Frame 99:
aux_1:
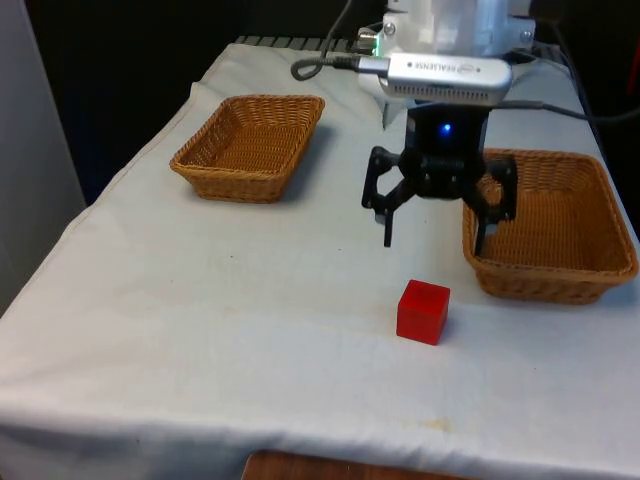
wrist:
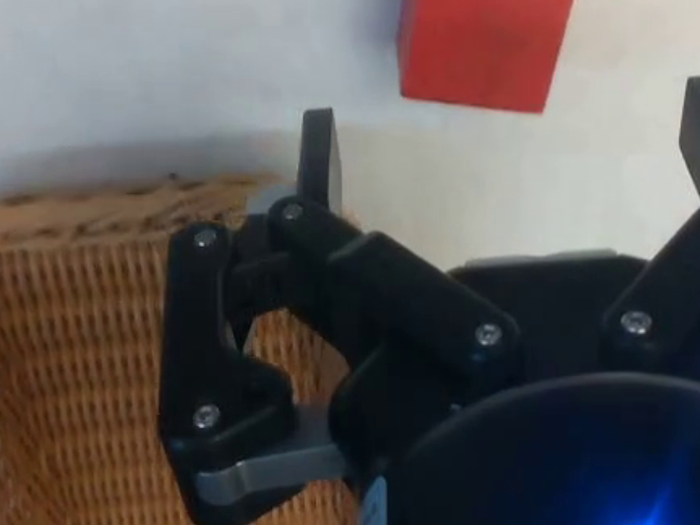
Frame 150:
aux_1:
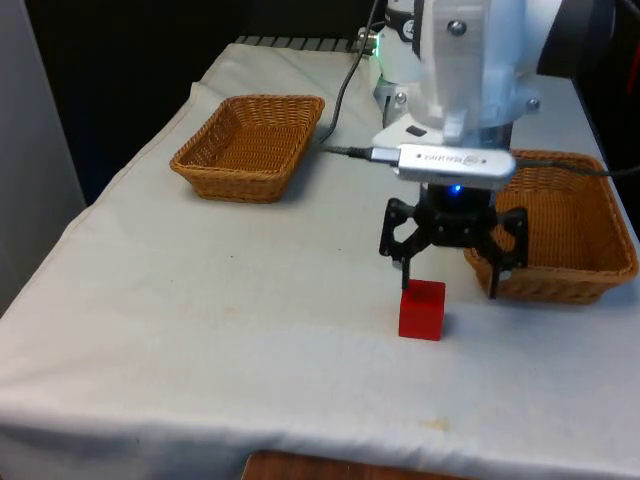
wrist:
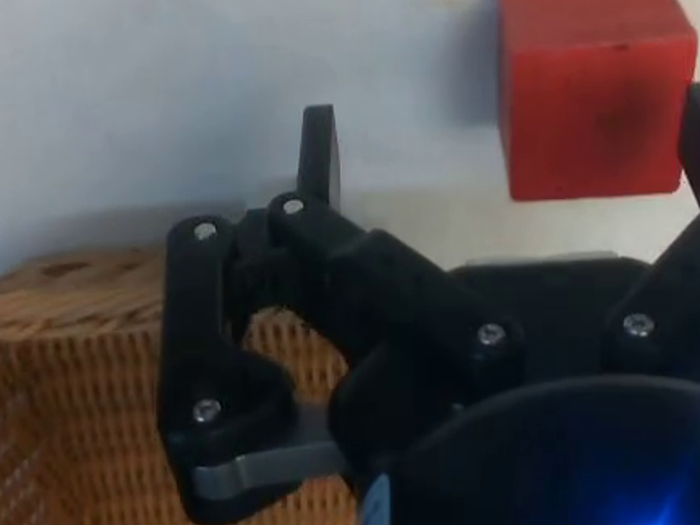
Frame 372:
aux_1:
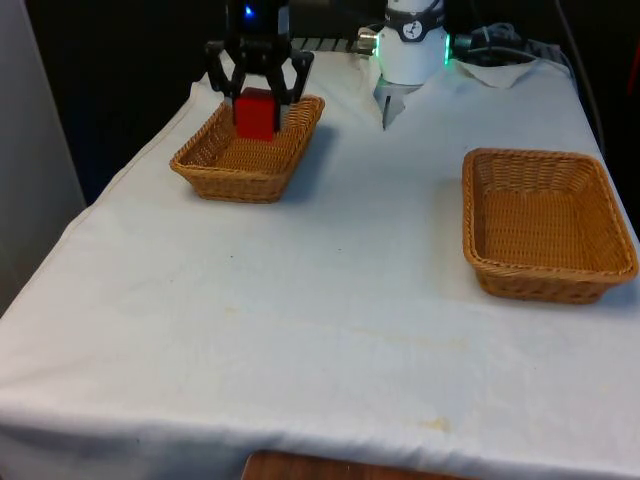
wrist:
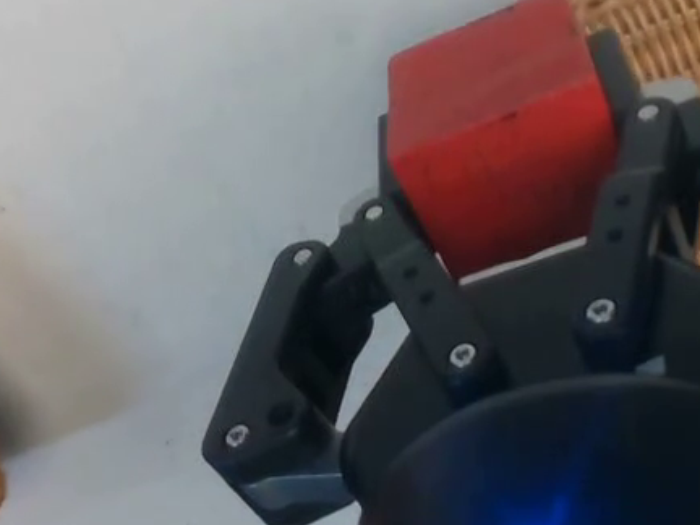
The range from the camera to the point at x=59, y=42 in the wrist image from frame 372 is 40.9 centimetres.
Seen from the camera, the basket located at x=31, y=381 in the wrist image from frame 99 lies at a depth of 44.7 centimetres.
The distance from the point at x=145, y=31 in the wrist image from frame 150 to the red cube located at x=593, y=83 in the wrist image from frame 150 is 14.0 centimetres.
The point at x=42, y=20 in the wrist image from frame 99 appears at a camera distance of 36.0 centimetres.
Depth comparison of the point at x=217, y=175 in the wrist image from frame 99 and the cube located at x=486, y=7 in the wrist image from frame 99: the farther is the point at x=217, y=175 in the wrist image from frame 99.
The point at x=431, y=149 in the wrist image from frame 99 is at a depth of 39.0 centimetres.
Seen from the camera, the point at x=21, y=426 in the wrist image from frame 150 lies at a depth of 39.9 centimetres.
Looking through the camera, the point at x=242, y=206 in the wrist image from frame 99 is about 33.2 centimetres away.
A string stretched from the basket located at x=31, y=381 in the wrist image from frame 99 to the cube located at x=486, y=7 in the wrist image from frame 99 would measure 26.8 centimetres.
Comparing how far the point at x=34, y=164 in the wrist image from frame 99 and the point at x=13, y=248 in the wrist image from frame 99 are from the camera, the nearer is the point at x=13, y=248 in the wrist image from frame 99.
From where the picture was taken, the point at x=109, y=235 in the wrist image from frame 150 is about 35.9 centimetres away.
